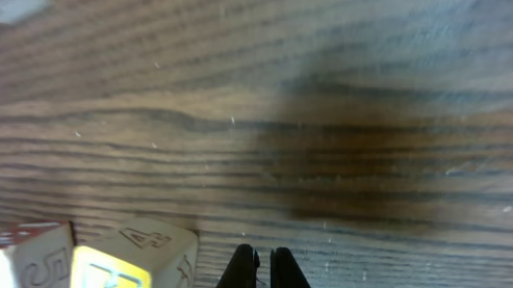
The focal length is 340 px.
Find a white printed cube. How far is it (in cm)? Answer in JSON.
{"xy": [133, 267], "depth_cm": 10.2}
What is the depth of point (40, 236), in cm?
13.2
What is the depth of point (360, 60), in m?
0.108
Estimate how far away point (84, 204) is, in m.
0.144
